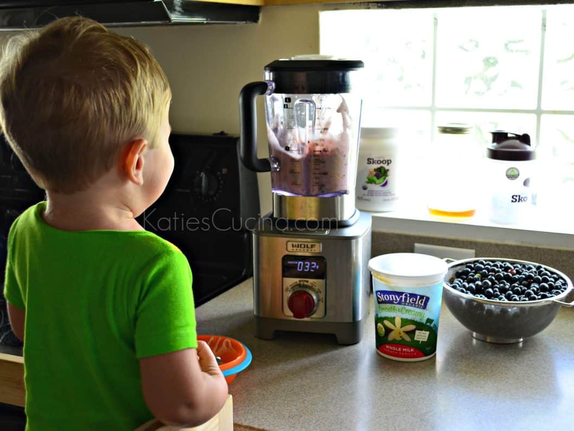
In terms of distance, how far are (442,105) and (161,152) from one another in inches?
36.9

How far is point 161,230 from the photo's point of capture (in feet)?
5.48

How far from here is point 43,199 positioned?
178 centimetres

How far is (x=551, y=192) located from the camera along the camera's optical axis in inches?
60.2

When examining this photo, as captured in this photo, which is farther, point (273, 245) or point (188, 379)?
point (273, 245)

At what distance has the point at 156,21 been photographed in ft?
3.92

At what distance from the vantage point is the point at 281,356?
1.14 m

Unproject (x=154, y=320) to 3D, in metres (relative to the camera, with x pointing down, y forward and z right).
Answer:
(0.11, 0.73, -0.14)

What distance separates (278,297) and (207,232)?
1.46ft

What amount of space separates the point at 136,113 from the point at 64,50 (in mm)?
96

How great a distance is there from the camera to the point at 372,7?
140 centimetres

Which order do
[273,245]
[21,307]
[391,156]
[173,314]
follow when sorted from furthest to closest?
[391,156]
[273,245]
[21,307]
[173,314]

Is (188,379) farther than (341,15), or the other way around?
(341,15)

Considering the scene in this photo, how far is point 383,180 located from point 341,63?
1.29 feet

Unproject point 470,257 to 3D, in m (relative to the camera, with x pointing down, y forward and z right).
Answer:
(0.08, 1.42, 0.37)

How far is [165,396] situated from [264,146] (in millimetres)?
923

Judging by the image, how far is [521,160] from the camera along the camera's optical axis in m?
1.35

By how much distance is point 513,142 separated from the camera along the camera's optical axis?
4.46 ft

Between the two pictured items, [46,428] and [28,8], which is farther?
[28,8]

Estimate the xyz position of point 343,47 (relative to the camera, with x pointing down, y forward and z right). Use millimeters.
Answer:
(-372, 1538, 124)

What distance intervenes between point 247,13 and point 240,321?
2.11 feet

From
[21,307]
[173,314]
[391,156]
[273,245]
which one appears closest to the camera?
[173,314]

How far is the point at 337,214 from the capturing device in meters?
1.19
